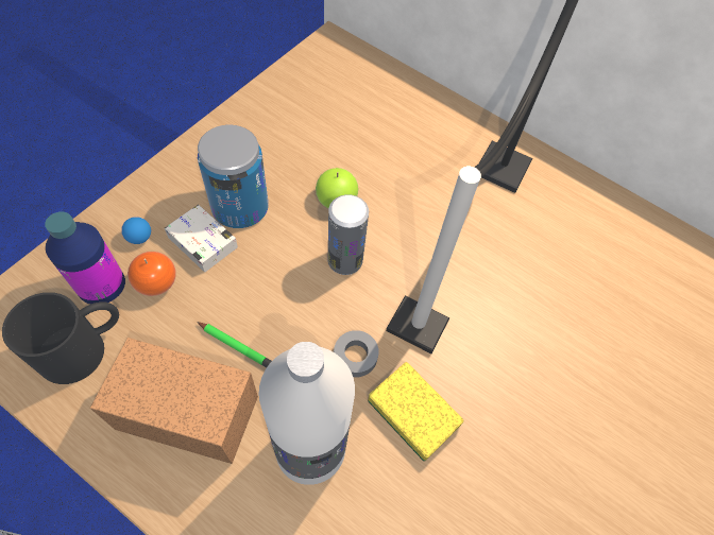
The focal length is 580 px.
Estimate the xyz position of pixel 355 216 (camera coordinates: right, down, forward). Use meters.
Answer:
(-0.002, -0.067, 0.761)

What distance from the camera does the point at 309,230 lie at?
905mm

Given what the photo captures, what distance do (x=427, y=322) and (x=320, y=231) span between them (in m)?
0.222

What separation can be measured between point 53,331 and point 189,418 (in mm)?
268

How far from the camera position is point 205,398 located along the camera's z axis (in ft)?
2.203

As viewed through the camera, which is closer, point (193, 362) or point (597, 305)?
point (193, 362)

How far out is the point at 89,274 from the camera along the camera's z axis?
2.489 feet

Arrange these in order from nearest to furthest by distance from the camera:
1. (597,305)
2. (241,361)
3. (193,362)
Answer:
(193,362) < (241,361) < (597,305)

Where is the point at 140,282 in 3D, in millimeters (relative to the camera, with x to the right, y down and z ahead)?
(-288, 21, 793)

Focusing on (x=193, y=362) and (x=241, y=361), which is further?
(x=241, y=361)

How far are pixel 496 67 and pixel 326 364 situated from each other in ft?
2.269

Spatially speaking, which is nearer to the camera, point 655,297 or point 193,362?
point 193,362

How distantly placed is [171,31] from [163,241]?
1614 mm

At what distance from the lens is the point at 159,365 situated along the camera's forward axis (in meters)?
0.688

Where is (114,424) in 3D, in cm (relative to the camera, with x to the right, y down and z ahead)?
(-28.8, 18.6, 70.6)

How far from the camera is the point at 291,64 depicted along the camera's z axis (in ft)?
3.570

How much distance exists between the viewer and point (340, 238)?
2.565 feet

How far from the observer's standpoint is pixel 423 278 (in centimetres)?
87.4

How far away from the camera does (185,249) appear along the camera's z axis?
33.64 inches

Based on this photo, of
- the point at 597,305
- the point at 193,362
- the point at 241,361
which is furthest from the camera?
the point at 597,305

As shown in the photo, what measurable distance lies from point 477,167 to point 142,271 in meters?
0.471

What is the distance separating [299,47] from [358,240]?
0.512 m

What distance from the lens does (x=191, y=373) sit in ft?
2.249
